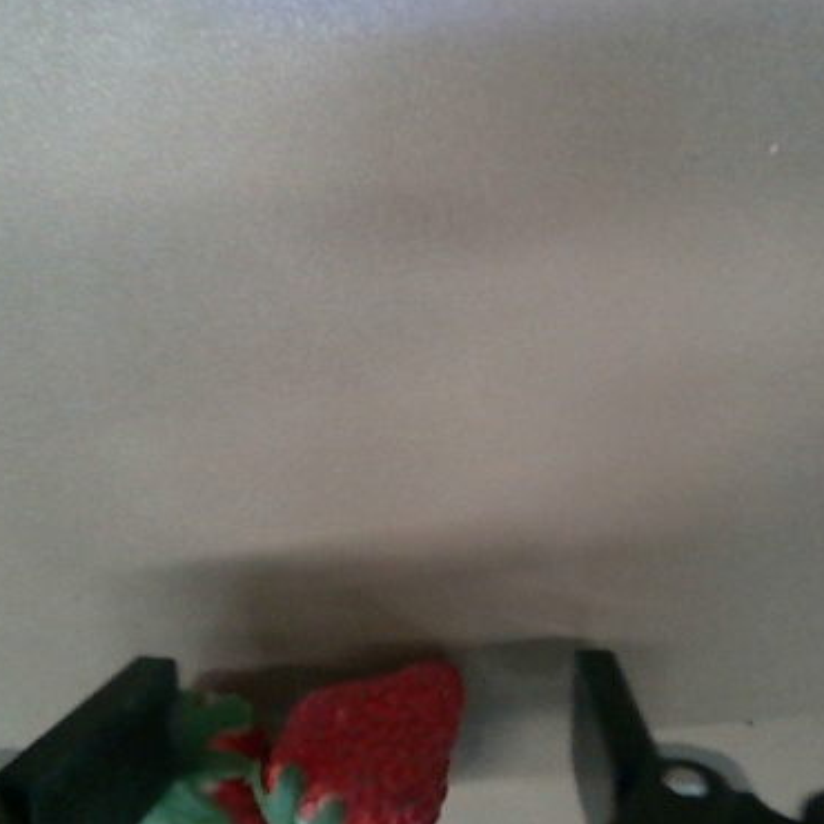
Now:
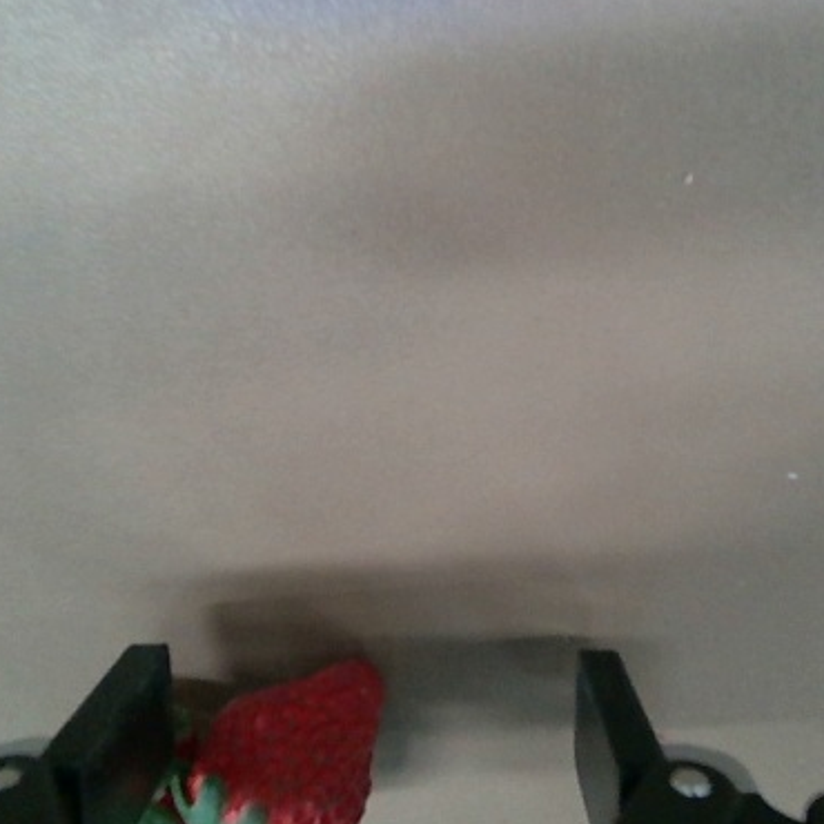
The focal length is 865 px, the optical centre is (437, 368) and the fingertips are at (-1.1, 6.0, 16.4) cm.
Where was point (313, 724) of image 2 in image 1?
[393, 721]
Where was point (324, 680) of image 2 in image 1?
[406, 678]
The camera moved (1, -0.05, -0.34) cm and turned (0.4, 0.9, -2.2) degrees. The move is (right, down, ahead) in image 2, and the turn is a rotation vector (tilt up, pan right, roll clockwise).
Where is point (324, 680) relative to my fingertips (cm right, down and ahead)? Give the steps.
Same point in image 1: (406, 678)
Lens distortion: small
Corrected for the turn = (406, 678) rotated by (-0.4, -0.9, 2.2) degrees = (380, 683)
Shift in x = 380 − 324 = 56 px
Pixels from centre = 380 − 437 = -57 px
Depth = (focal length × move right − pixels from centre × move ahead) ÷ shift = (865 × 1 − (-57) × (-0.34)) ÷ 56 = (865 − 19.38) ÷ 56 = 845.62 ÷ 56 = 15.1 cm
Right of the camera = (x − centre x) × depth ÷ focal length = (324 − 437) × 15.1 ÷ 865 = -2.0 cm
Down from the camera = (y − centre y) × depth ÷ focal length = (680 − 368) × 15.1 ÷ 865 = 5.4 cm
From the fingertips = (right, down, depth) − fingertips = (-2.0, 5.4, 15.1) − (-1.1, 6.0, 16.4) = (-0.9, -0.6, -1.3) cm
Would closing now pinch that exact spot? yes
